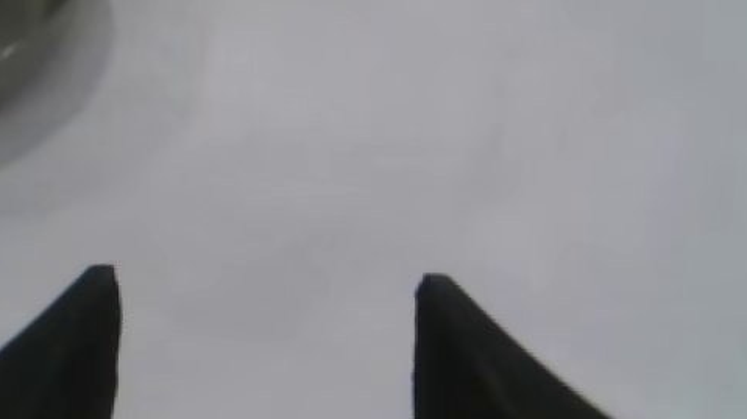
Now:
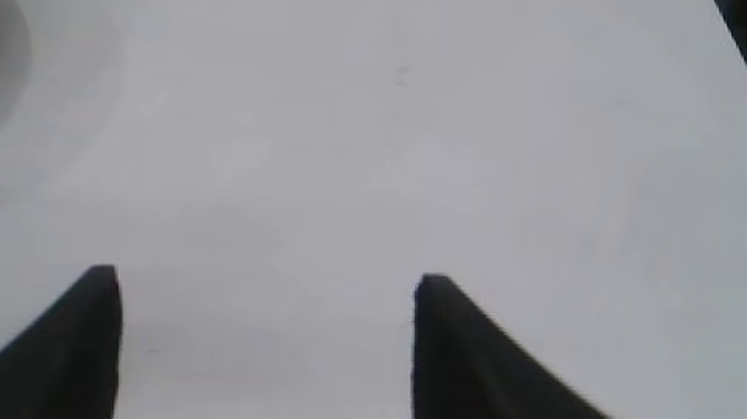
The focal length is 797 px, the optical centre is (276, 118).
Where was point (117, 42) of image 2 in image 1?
[196, 53]
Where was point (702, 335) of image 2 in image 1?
out of view
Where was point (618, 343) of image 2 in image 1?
out of view
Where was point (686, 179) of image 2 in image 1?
out of view
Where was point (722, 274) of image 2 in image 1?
out of view
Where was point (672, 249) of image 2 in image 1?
out of view
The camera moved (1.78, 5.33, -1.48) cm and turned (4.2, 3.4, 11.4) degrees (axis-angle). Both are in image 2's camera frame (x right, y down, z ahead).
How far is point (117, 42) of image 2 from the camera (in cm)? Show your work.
Same point in image 1: (196, 53)
Lens distortion: small
Corrected for the turn = (196, 53) rotated by (-4.2, -3.4, -11.4) degrees = (143, 133)
Parallax in y = 133 - 42 = 91 px
Pixels from centre = 133 - 118 = 15 px
Depth = (focal length · move down - pixels from centre · move ahead) / parallax = (797 · 5.33 - 15 · (-1.48)) / 91 = (4248.01 - (-22.2)) / 91 = 4270.21 / 91 = 46.9 cm
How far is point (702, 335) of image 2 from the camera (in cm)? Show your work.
Same point in image 1: out of view, so can't triangulate
Depth by eye ≈ 36.4 cm
